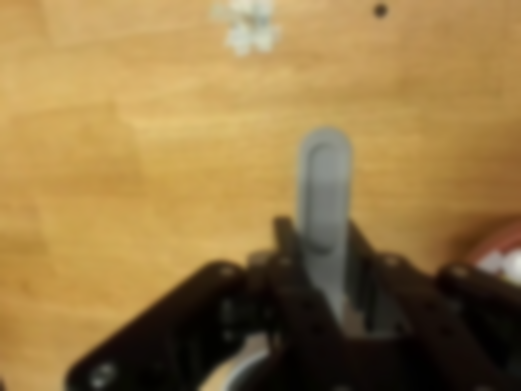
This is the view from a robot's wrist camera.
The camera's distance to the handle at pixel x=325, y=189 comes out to 15 centimetres.
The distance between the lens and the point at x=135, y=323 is 10 centimetres.
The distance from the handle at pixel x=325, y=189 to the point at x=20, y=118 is 41 centimetres.
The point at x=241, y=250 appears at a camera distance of 39 centimetres.
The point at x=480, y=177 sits 32 centimetres from the camera.
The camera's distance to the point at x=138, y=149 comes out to 39 centimetres.
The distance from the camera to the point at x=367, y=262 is 13 centimetres.
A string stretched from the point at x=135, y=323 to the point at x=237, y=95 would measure 28 centimetres.
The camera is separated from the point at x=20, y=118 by 42 centimetres.
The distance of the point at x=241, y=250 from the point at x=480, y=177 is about 21 centimetres.
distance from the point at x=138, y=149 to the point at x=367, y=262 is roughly 31 centimetres
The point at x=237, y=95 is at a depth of 35 centimetres.
